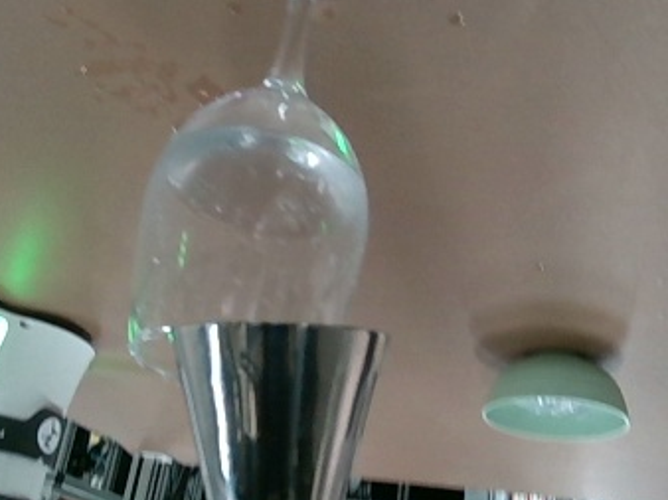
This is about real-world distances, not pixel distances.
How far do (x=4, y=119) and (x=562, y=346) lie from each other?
497 mm

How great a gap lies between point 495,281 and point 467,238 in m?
0.071

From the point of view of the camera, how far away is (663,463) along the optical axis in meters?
1.004

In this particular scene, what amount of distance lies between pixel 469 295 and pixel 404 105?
0.245 metres

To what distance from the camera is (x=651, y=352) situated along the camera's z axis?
26.91 inches

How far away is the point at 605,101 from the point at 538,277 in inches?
8.18

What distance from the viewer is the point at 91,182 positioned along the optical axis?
54.7cm

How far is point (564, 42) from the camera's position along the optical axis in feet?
1.210

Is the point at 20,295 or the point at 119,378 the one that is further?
the point at 119,378

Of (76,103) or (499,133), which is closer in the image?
(499,133)

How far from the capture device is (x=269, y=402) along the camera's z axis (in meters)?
0.123

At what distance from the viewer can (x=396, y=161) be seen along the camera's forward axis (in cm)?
47.2

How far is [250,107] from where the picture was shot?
252 millimetres

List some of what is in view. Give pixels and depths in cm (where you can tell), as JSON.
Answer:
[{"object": "glass", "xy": [257, 212]}, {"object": "jigger", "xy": [277, 437], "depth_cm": 12.4}]

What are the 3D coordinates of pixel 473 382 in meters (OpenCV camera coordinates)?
(0.149, 0.143, 0.815)

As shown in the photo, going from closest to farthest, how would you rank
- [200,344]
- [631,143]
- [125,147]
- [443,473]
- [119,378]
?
[200,344], [631,143], [125,147], [119,378], [443,473]

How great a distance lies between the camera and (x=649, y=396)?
78.6cm

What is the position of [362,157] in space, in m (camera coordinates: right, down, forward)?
(0.017, -0.056, 0.476)
